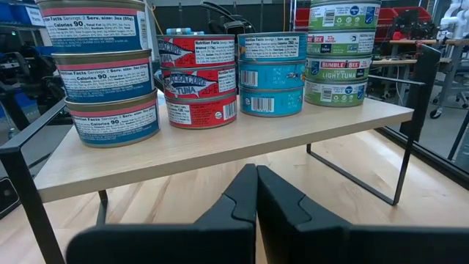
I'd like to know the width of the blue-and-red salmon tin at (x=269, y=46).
3 cm
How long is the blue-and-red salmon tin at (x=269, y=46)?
8 cm
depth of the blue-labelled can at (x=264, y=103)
28 cm
